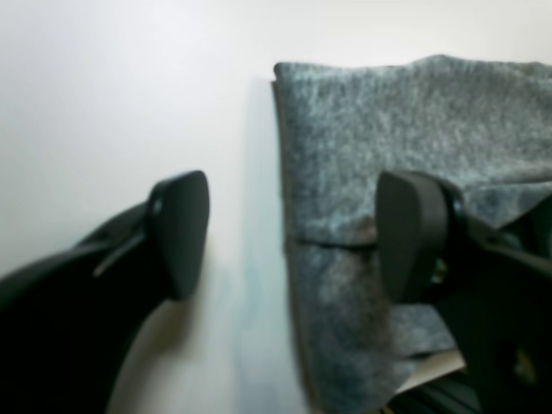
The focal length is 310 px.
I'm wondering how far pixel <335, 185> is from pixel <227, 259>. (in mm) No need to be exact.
56

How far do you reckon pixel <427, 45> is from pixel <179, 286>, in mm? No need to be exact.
188

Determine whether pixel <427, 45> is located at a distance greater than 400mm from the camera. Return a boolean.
False

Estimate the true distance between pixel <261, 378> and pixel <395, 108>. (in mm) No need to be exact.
138

